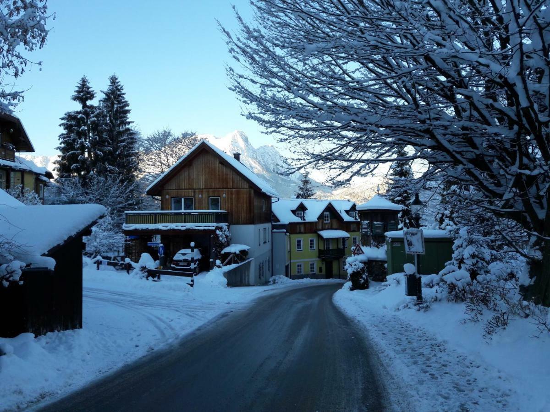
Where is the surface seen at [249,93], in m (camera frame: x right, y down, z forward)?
(-0.47, -2.07, 7.16)

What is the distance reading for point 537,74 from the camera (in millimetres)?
6574

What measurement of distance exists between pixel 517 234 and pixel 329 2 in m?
8.49

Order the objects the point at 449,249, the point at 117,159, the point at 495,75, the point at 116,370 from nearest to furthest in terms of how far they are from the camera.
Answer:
the point at 495,75 < the point at 116,370 < the point at 449,249 < the point at 117,159

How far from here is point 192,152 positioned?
30.2 meters

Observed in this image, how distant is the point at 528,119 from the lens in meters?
5.18

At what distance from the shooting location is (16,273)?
666cm

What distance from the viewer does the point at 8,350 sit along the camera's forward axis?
6.63m

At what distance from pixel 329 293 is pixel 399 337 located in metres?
15.3

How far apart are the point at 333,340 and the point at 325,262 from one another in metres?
41.5

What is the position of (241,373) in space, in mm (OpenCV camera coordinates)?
(-588, 2926, 6828)

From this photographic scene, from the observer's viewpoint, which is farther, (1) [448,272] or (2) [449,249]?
(2) [449,249]

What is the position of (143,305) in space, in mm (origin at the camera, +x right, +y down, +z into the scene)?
(-4692, 3546, 13969)

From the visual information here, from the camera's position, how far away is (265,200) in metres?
36.9

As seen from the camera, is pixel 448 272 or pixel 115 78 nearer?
pixel 448 272

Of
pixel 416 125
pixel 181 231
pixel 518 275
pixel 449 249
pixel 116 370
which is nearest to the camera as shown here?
pixel 416 125

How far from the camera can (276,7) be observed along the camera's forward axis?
242 inches

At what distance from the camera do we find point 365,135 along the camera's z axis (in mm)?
6371

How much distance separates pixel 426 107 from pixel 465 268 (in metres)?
7.81

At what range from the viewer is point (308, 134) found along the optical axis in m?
6.91

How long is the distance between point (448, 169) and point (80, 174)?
38.9 meters

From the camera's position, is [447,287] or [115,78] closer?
[447,287]

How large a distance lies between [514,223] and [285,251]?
34340mm
